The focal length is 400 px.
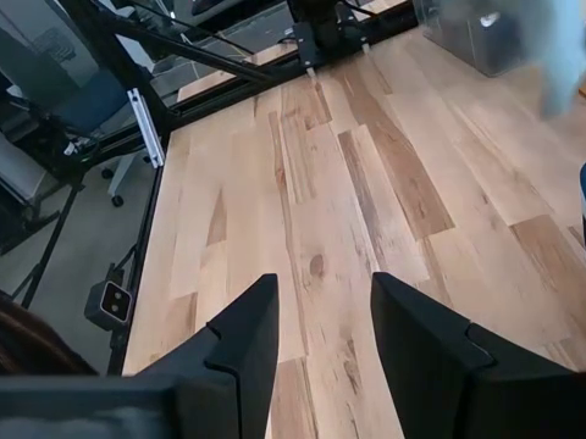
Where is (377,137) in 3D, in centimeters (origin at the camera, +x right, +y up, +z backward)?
(11.8, 11.5, -55.2)

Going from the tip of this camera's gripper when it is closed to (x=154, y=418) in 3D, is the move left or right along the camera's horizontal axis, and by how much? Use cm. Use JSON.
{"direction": "left", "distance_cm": 2.3}

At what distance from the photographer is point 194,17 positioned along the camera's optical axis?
3.432 feet

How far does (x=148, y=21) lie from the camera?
682mm

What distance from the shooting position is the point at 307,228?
0.492m

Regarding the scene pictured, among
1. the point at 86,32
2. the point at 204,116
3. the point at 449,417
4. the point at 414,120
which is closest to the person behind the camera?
the point at 449,417

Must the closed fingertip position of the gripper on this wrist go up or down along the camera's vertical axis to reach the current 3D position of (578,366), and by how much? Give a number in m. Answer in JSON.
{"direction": "down", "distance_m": 0.092}

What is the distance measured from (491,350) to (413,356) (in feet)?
0.057

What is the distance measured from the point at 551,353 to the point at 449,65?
0.448 metres

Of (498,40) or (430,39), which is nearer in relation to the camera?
(498,40)

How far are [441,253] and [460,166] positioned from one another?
4.90 inches

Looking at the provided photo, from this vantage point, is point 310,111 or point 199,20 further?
point 199,20

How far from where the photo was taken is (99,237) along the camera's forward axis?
87.65 inches

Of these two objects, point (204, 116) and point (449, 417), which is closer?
point (449, 417)

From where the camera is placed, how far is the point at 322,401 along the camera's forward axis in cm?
34.8

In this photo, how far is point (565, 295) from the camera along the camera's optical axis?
0.329m

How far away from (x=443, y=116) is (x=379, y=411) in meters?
0.383

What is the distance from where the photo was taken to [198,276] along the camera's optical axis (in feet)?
1.674

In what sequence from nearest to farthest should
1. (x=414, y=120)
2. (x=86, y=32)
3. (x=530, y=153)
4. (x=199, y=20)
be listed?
(x=530, y=153) → (x=414, y=120) → (x=86, y=32) → (x=199, y=20)

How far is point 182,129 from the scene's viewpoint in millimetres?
797

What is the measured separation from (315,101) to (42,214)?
271.6cm

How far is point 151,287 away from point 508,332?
42.1 cm

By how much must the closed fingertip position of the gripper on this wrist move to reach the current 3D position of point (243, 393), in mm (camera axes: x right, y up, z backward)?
(-18, -9, 48)

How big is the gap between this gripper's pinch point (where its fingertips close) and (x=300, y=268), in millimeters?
348

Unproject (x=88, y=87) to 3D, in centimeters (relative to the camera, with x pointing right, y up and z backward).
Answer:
(-127.1, 82.3, -243.1)

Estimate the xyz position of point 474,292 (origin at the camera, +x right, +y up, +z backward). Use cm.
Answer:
(16.6, -6.7, -36.1)

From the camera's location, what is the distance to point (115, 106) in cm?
228.5
